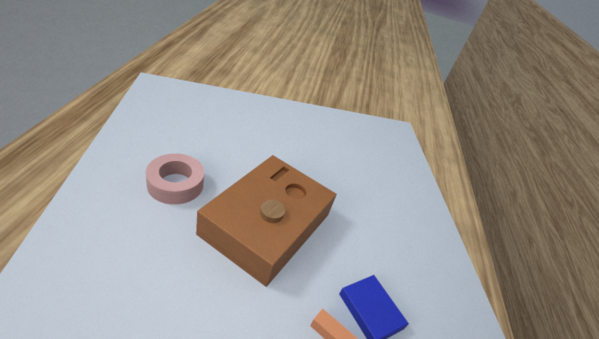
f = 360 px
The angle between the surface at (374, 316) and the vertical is 90 degrees.
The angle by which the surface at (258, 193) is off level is 0 degrees.
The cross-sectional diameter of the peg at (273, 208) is 2.2cm.
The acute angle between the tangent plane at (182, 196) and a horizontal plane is 90 degrees.
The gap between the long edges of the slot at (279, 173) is 0.8cm.
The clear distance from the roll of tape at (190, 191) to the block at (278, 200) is 3.3cm.
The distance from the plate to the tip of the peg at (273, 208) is 0.7cm.
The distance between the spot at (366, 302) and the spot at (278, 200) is 12.1cm.
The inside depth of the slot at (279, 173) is 0.5cm.
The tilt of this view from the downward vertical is 50 degrees.
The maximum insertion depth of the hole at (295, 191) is 0.6cm.
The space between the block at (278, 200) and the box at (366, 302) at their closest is 5.4cm.
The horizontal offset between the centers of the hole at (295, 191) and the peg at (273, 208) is 4.1cm.
